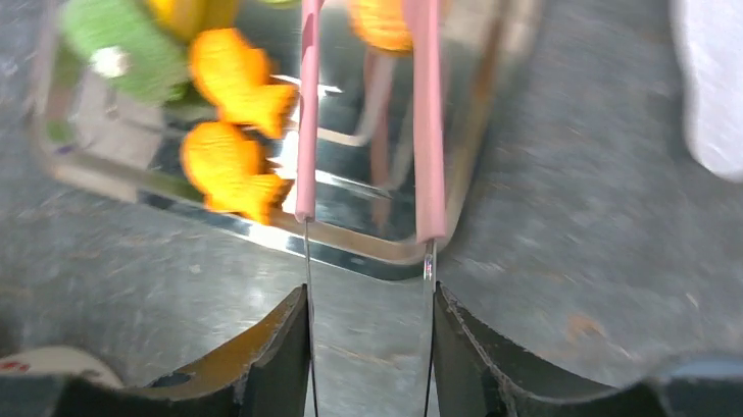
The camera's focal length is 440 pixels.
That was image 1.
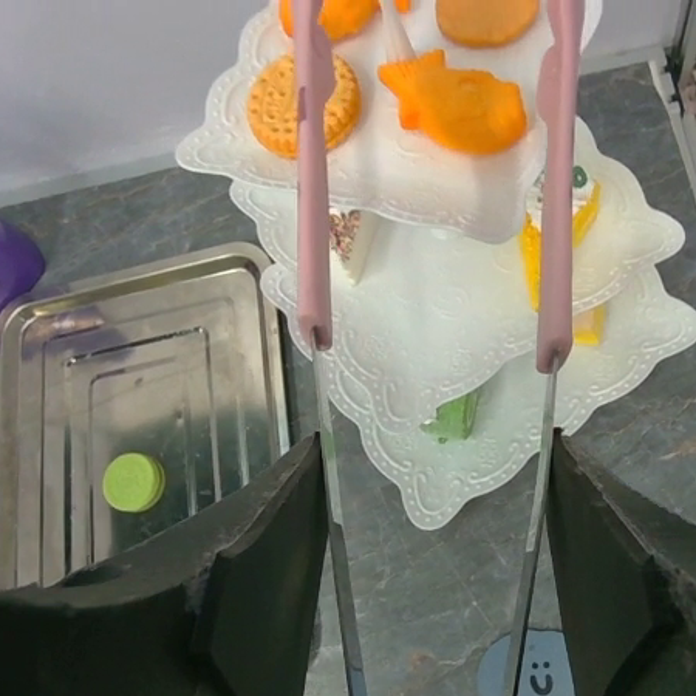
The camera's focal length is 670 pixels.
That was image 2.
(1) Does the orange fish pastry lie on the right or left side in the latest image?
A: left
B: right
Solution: B
